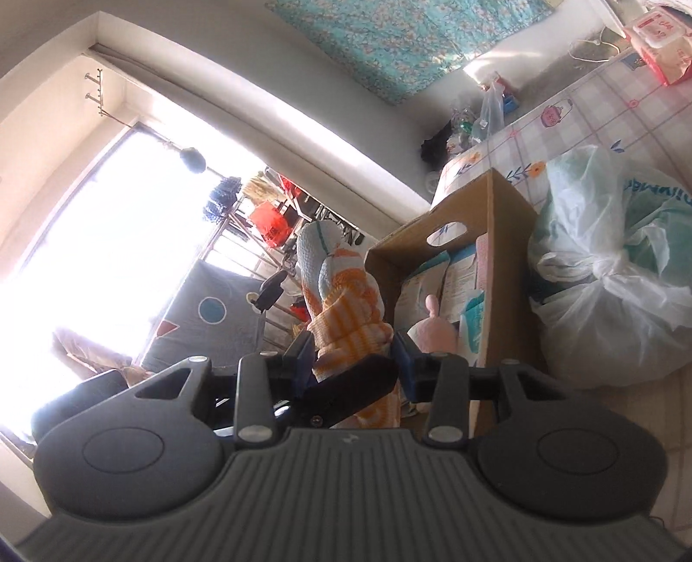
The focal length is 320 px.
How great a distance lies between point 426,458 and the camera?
50 mm

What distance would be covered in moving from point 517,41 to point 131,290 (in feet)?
10.46

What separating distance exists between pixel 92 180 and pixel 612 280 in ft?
11.12

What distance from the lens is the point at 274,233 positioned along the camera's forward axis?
2302 millimetres

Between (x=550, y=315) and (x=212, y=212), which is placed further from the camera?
(x=212, y=212)

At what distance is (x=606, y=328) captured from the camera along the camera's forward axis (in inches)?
8.08

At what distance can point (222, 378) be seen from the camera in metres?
0.08

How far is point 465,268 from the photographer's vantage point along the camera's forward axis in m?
0.48

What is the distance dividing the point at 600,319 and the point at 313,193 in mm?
1707

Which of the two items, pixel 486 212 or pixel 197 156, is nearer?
pixel 486 212

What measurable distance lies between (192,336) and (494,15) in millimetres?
2898

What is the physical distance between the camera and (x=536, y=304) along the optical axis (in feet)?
0.90

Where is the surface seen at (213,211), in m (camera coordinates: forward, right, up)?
(2.382, -1.089, 0.421)

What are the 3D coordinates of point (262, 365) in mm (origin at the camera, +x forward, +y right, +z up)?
(87, -25, -29)

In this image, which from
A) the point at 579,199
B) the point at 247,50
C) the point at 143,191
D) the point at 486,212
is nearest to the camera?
the point at 579,199

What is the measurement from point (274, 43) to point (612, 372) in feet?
6.99

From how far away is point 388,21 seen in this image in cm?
144.4

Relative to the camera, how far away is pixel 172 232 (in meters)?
2.48

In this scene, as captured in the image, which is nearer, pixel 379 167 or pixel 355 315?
pixel 355 315

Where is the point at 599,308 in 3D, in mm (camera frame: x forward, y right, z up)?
(211, 208, -37)

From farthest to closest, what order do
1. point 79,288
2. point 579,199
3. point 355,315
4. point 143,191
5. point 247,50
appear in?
point 143,191
point 79,288
point 247,50
point 579,199
point 355,315

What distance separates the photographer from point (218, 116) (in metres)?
1.60

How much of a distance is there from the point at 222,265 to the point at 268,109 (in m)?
1.47
